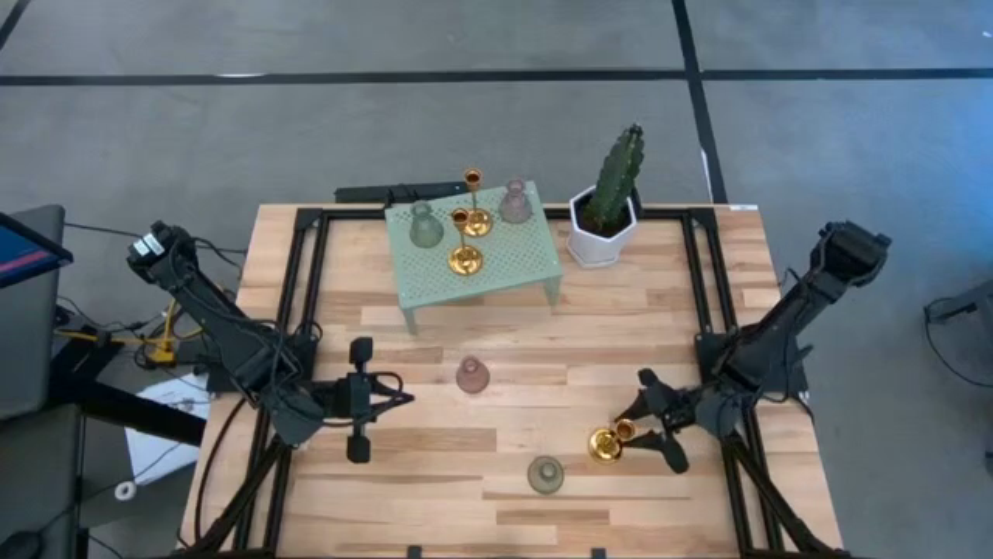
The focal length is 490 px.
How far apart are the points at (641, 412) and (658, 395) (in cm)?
10.8
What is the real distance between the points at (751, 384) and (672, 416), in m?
0.143
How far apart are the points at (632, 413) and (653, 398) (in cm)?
10.1
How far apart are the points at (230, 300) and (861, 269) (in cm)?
101.4
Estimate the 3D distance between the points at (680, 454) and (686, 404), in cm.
8.5
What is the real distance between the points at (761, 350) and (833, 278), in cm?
15.1
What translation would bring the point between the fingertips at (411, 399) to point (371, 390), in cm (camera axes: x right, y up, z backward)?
-5.3, 2.3, 3.9
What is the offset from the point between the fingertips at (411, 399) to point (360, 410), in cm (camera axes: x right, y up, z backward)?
-6.7, -0.5, 4.6
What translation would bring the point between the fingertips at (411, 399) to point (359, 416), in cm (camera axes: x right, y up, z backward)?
-6.8, -1.3, 4.9
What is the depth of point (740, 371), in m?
0.811
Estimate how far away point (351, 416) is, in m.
0.729
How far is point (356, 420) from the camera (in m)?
0.716
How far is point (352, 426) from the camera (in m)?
0.727
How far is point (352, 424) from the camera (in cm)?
72.8
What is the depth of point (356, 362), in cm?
75.3
